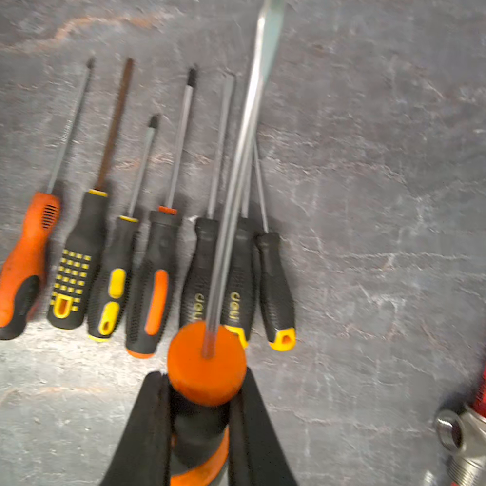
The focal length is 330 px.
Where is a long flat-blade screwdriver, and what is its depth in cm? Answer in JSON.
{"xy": [77, 268], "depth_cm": 22.7}
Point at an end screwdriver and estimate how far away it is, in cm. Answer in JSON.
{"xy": [278, 317], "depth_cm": 22.6}
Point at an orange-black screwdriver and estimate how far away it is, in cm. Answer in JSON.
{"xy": [151, 286], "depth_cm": 22.1}
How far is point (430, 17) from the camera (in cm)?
24.3
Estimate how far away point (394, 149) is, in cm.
24.4
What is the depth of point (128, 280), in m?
0.235
